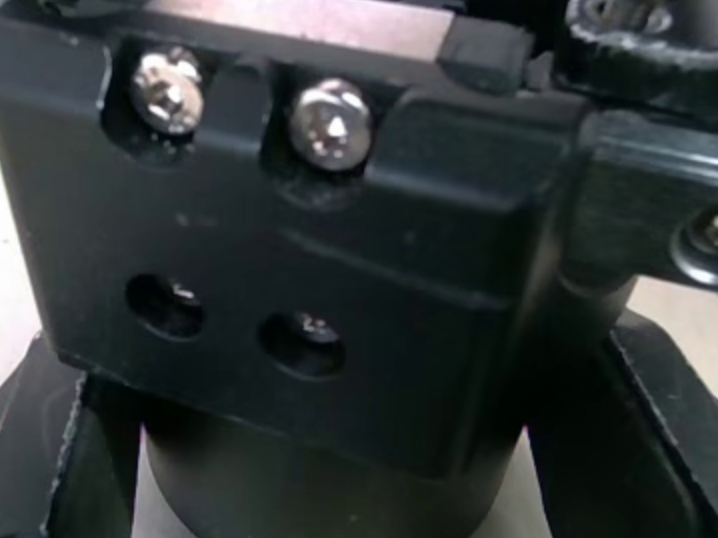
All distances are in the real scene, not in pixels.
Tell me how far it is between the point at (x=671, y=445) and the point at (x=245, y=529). About 4.0 cm.
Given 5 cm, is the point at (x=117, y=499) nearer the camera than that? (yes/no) No.
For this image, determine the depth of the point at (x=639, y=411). About 6.7 cm.
